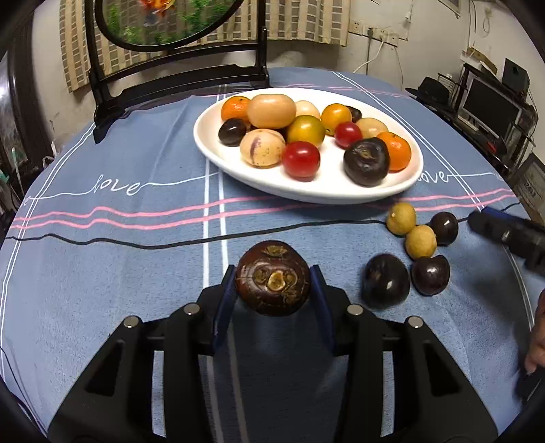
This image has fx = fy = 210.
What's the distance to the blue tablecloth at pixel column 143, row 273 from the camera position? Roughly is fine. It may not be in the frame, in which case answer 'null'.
124 millimetres
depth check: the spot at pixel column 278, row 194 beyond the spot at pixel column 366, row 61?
no
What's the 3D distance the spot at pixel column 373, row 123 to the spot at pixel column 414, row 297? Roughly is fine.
193 millimetres
